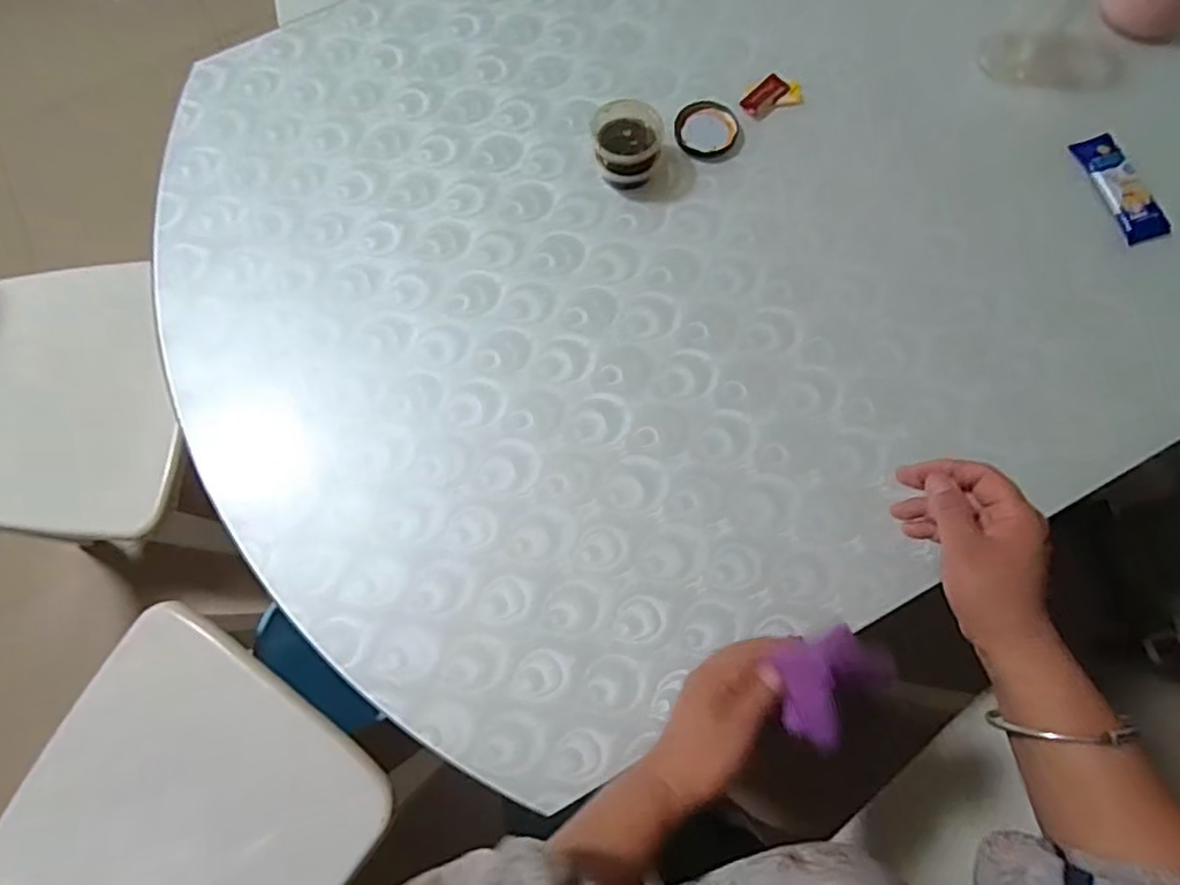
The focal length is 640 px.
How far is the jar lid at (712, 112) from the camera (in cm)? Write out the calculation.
Edge pixels: (673, 130), (741, 130)
Real size ≈ 7.1 cm
Apparent size = 741 - 673 = 68 px
Distance = focal length × real size / apparent size = 640 × 7.1 / 68 = 66.8 cm
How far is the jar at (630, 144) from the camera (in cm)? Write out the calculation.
Edge pixels: (626, 98), (626, 189)
Real size ≈ 9.1 cm
Apparent size = 189 - 98 = 91 px
Distance = focal length × real size / apparent size = 640 × 9.1 / 91 = 64.0 cm
